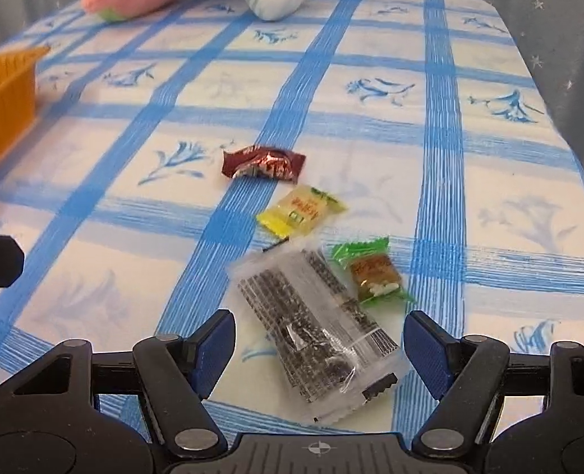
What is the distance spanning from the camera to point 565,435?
5.1cm

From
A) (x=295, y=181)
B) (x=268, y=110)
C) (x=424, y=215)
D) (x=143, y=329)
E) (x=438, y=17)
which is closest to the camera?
(x=143, y=329)

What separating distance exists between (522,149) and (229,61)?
0.281 metres

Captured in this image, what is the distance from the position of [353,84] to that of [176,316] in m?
0.240

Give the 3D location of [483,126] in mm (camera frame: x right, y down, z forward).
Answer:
(145, -83, 287)

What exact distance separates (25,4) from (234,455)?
1.151 meters

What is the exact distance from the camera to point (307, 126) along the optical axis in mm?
300

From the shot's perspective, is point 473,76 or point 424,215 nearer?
point 424,215

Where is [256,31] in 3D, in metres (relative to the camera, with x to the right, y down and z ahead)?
(-0.044, -0.233, 0.438)

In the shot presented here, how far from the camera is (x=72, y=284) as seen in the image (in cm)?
21.8

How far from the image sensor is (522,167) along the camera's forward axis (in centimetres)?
25.6

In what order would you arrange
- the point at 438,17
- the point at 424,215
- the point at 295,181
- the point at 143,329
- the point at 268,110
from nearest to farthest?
the point at 143,329, the point at 424,215, the point at 295,181, the point at 268,110, the point at 438,17

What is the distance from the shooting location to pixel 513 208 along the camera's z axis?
0.232 metres

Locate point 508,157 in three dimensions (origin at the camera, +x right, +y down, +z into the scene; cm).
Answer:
(15.2, -5.5, 26.4)

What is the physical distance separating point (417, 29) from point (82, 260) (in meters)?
0.415

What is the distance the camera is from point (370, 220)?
0.771 ft

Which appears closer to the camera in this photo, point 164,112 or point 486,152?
point 486,152

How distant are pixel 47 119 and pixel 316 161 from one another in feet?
0.906

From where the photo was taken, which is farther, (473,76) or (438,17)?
(438,17)

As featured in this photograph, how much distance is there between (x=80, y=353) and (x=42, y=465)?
0.037 metres

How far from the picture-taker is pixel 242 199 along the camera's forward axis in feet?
0.838

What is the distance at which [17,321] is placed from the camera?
0.201m

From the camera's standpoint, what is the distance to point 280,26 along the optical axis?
445mm
